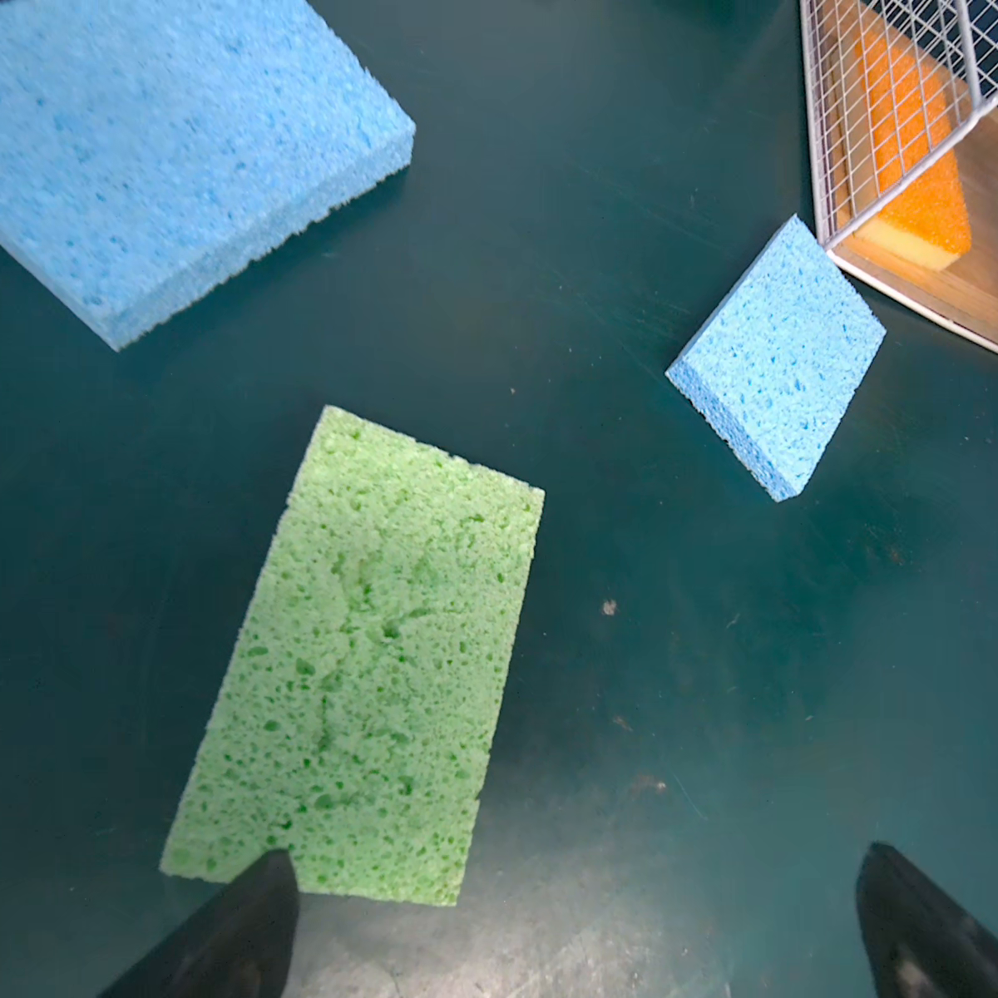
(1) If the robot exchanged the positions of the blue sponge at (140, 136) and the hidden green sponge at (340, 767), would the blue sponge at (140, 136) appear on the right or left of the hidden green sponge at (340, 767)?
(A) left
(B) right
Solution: B
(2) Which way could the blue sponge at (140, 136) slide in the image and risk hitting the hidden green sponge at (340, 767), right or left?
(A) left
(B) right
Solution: B
